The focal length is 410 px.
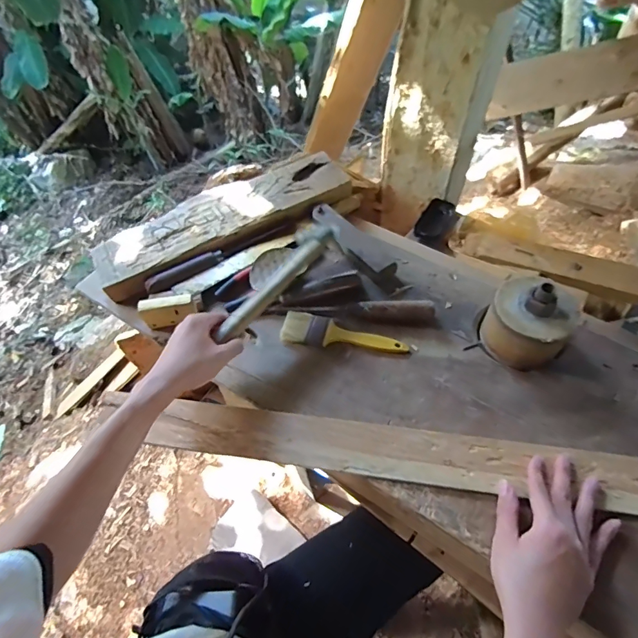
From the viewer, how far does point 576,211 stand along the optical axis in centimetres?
188.1

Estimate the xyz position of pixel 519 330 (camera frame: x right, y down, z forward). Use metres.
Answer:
(0.239, 0.013, 0.491)

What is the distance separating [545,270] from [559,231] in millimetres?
1397

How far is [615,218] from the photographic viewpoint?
5.673ft

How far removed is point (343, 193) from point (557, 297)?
403 millimetres

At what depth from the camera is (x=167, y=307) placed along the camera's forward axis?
60.6 centimetres

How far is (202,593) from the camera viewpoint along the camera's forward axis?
1.794ft

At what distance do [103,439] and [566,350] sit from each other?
0.579 m

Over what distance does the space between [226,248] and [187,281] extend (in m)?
0.085

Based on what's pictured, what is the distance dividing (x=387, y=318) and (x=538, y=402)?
218 millimetres

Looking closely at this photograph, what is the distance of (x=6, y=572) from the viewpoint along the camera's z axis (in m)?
0.313

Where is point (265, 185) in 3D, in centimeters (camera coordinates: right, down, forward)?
(-9.7, -24.0, 74.1)

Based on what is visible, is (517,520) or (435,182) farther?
(435,182)

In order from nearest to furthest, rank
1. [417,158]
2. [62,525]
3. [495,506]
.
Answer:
[62,525] → [495,506] → [417,158]

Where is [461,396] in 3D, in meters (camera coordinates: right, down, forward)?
(0.184, 0.099, 0.529)

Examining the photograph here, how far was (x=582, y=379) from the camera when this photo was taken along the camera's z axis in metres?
0.529

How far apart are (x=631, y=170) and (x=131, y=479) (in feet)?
7.978

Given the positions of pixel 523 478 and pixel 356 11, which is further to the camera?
pixel 356 11

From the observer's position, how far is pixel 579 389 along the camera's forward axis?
520 millimetres

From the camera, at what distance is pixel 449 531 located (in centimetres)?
44.8

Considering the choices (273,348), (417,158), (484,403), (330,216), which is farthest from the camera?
(417,158)

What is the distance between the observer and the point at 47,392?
215.3 centimetres
